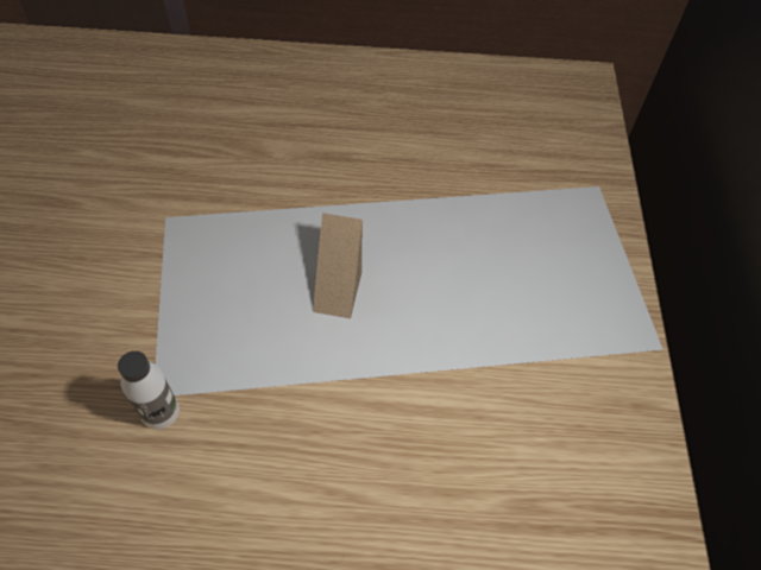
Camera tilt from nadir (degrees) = 34°
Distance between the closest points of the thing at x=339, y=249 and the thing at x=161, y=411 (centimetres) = 20 cm
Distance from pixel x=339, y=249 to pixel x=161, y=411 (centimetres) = 28 cm
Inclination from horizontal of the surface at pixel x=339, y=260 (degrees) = 57°
